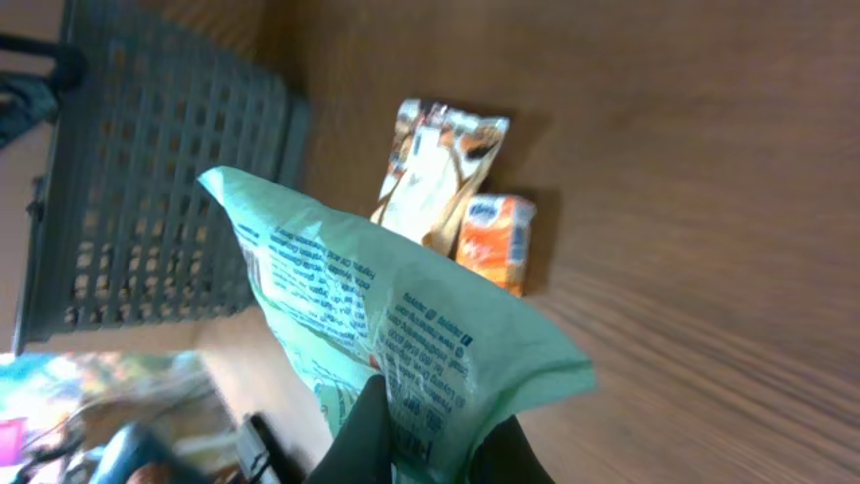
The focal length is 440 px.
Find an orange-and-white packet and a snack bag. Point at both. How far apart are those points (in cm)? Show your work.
Orange-and-white packet: at (493, 230), depth: about 32.4 cm
Snack bag: at (374, 304), depth: about 8.5 cm
Difference across the image: about 6.3 cm
Depth difference = 32.4 - 8.5 = 23.9 cm
Total distance = sqrt(difference across the image^2 + depth difference^2) = sqrt(6.3^2 + 23.9^2) = 24.7 cm
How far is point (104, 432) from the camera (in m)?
2.107
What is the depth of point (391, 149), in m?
0.479
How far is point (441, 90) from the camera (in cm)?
43.1
